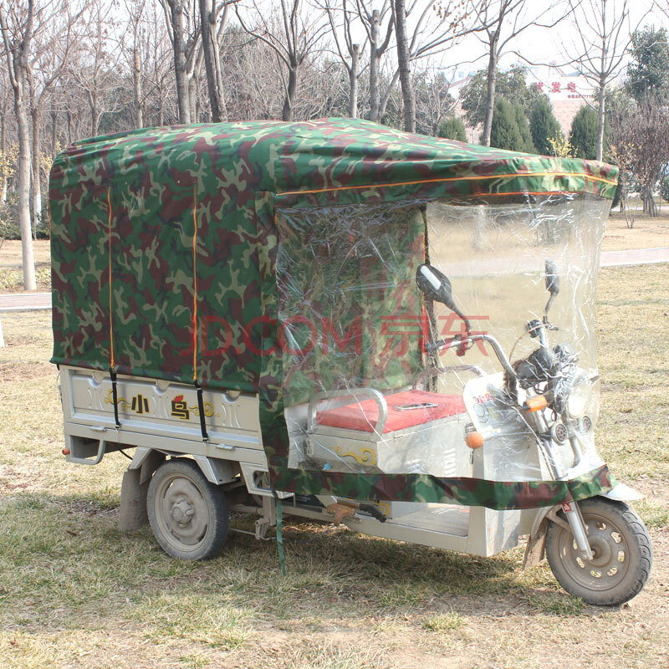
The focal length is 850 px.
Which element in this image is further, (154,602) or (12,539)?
(12,539)

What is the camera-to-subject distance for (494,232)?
4.02 meters

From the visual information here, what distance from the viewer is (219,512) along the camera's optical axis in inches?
198

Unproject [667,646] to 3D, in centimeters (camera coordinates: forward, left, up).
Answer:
(382, -150, -141)

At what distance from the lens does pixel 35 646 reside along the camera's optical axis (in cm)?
408

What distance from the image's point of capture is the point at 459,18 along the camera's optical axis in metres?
14.1

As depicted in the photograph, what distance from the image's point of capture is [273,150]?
448 centimetres

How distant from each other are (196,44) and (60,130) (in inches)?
1344

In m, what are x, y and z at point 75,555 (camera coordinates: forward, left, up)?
(5.30, 1.62, -1.38)

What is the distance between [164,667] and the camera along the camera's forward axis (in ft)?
12.6

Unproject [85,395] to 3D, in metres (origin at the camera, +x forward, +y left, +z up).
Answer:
(5.52, 1.62, -0.39)

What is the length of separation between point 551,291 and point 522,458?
823mm

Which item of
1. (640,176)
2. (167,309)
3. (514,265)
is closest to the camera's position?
(514,265)

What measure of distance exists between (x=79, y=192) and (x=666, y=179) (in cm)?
4178

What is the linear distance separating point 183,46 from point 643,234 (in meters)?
22.3

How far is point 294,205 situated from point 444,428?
4.60ft

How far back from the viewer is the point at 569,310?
4121 millimetres

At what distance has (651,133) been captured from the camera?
37.2m

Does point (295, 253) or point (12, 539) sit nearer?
point (295, 253)

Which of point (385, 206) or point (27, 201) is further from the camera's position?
point (27, 201)

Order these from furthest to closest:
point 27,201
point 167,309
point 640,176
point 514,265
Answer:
1. point 640,176
2. point 27,201
3. point 167,309
4. point 514,265

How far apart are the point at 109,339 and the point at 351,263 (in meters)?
1.70

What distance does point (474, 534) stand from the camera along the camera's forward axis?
14.0 ft
